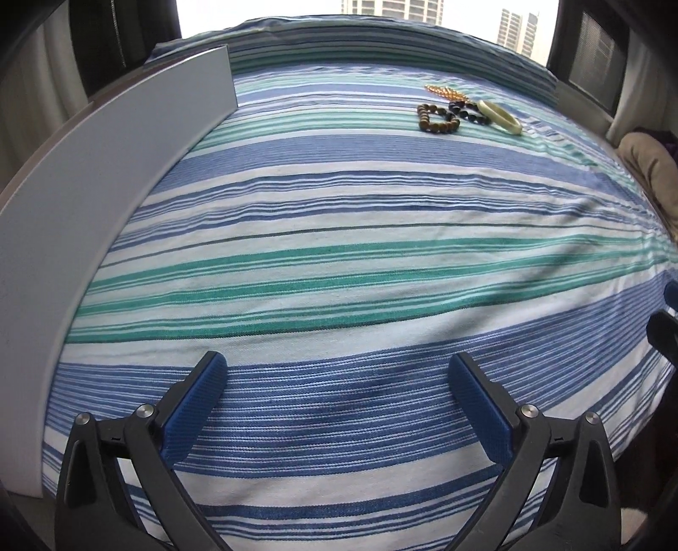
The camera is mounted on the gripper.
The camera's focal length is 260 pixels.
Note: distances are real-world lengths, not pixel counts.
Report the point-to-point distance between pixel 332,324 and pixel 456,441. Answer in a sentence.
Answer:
That's roughly 7.9 centimetres.
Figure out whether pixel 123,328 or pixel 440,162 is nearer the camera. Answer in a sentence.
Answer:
Pixel 123,328 is closest.
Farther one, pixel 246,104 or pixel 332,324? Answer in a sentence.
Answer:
Pixel 246,104 is further.
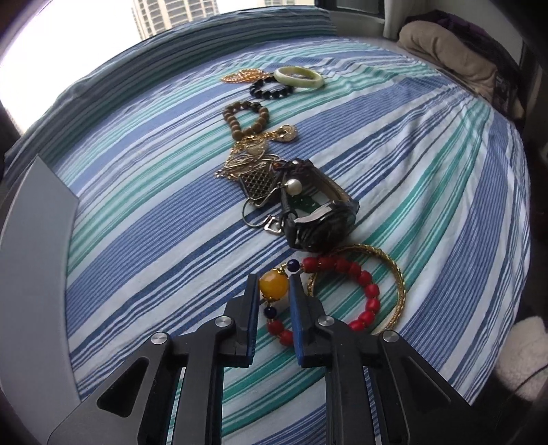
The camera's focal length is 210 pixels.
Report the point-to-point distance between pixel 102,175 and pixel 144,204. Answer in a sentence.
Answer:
That's roughly 12.7 centimetres.
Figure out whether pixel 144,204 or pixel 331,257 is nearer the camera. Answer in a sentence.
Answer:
Pixel 331,257 is closest.
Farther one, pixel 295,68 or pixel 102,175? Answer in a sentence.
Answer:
Pixel 295,68 is further.
